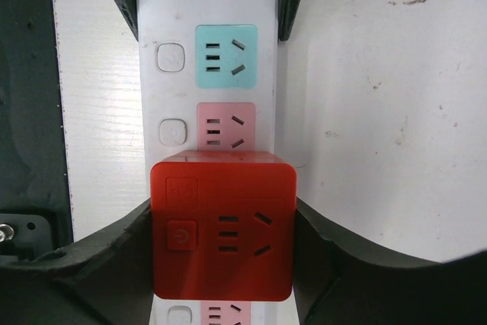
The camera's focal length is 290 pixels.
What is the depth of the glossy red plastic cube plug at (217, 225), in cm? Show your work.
True size ≈ 5.5 cm
Edges: (153, 225), (293, 226)
Apparent size = √((293 - 153)² + (226 - 225)²) = 140 px
Distance from the camera = focal length × true size / apparent size = 290 × 5.5 / 140 = 11.4 cm
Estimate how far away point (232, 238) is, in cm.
11.4
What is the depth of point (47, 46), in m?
0.192
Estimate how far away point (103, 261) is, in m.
0.074
